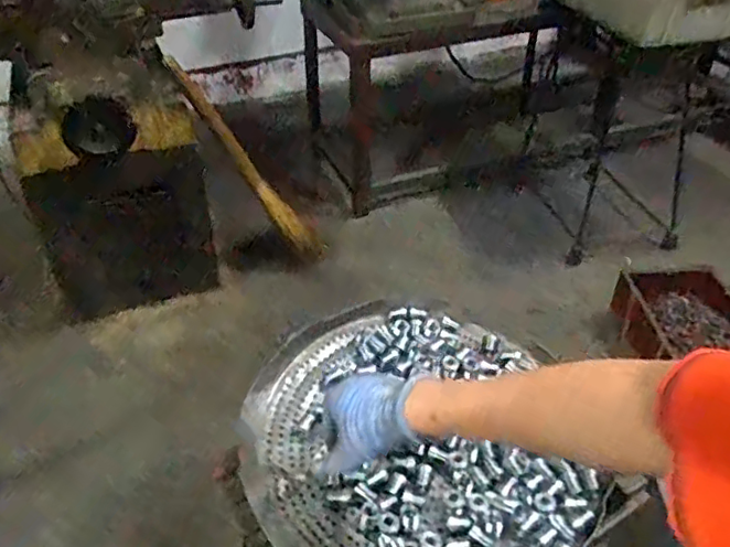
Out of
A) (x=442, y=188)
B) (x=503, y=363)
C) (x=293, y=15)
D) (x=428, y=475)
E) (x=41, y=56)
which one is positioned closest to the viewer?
(x=428, y=475)

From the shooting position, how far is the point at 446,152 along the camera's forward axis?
241.5 cm

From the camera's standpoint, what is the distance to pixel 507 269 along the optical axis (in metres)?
2.06

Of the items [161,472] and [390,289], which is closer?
[161,472]

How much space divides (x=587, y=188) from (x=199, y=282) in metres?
1.30

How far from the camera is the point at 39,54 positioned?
4.714 feet

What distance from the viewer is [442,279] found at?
2105 mm

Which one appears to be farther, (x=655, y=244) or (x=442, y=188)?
(x=442, y=188)

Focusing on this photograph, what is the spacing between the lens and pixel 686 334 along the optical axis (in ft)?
5.26

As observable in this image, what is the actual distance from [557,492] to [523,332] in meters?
1.51

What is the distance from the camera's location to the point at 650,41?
1583 millimetres

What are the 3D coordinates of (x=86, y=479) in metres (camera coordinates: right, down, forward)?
(-0.684, 0.502, 1.574)

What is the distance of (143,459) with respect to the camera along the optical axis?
1.62 meters

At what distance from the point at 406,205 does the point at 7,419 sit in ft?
4.27

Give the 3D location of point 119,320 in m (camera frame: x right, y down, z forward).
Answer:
(-0.690, 0.131, 1.772)

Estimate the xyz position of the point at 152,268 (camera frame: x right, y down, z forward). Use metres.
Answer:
(-0.651, -0.016, 1.925)

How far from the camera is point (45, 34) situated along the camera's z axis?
1401mm

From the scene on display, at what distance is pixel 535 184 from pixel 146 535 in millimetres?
1511

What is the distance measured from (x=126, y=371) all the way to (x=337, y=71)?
1.56 m

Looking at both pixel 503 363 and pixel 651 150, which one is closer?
pixel 503 363

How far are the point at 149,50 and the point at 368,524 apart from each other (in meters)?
1.29

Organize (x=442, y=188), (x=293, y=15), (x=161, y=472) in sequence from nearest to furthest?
(x=161, y=472) → (x=442, y=188) → (x=293, y=15)

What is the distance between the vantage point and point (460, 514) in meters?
0.67
